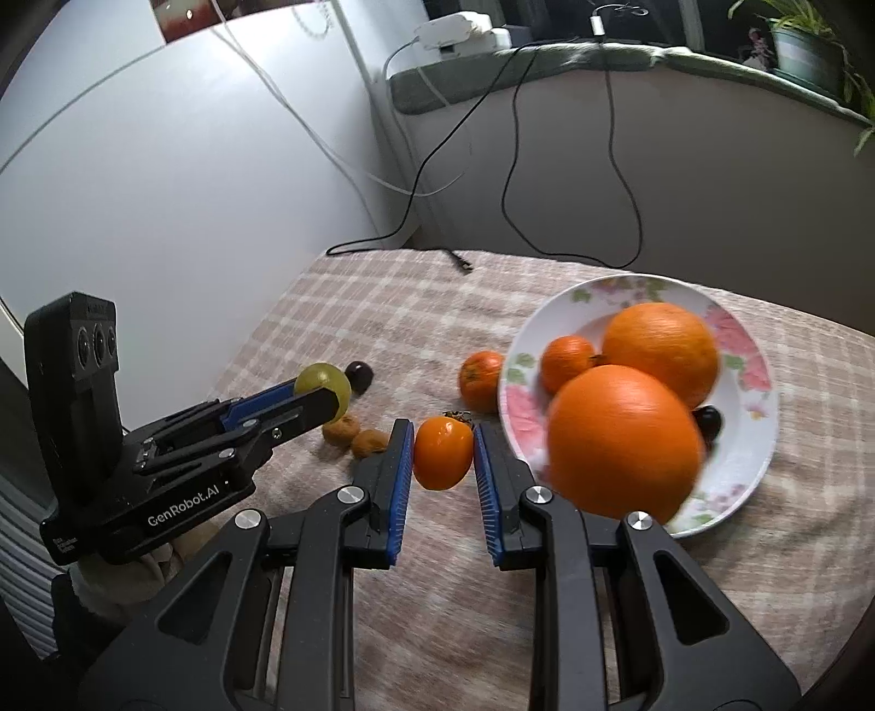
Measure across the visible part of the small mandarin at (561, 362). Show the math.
Physical span ~ 3.8 cm
Opposite edges: (538, 380), (589, 341)
Span in pixels = sqrt((589 - 538)**2 + (380 - 341)**2) = 64 px
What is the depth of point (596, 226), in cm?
50.3
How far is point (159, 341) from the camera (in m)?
0.288
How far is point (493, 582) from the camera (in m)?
0.147
